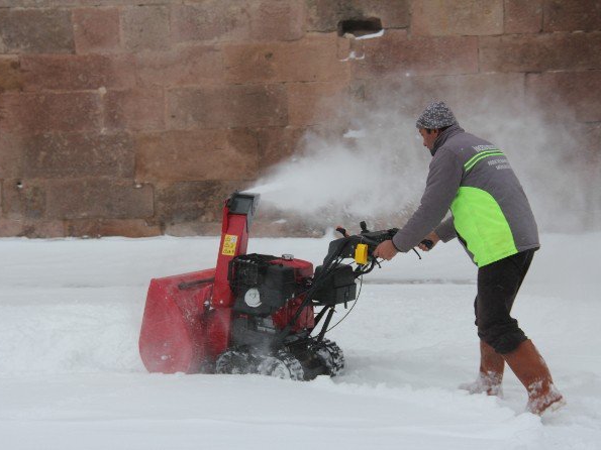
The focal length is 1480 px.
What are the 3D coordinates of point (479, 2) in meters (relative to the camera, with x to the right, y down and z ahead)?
(1.67, -2.08, 13.82)

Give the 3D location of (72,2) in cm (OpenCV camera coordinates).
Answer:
(-218, -213, 1413)

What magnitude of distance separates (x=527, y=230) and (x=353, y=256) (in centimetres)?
116

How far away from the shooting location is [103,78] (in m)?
14.2

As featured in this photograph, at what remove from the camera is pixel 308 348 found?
829 centimetres

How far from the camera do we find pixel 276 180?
14.2 meters

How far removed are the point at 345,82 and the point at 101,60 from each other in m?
2.36

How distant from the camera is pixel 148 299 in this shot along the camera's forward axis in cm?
840

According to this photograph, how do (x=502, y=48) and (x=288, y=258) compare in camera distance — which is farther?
(x=502, y=48)

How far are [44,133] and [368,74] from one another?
10.5ft

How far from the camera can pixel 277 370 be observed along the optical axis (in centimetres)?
793

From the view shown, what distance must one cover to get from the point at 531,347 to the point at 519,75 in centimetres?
705

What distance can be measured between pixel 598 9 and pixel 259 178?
3558 mm

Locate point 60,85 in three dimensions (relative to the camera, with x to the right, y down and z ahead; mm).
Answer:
(-2313, -1346, 14240)

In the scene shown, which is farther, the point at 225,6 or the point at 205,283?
the point at 225,6

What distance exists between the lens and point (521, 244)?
7.15 meters

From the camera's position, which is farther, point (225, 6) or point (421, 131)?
point (225, 6)

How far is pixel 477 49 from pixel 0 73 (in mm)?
4565

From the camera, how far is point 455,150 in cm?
735

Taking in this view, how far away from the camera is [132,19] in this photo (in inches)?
555

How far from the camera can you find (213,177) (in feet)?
47.0
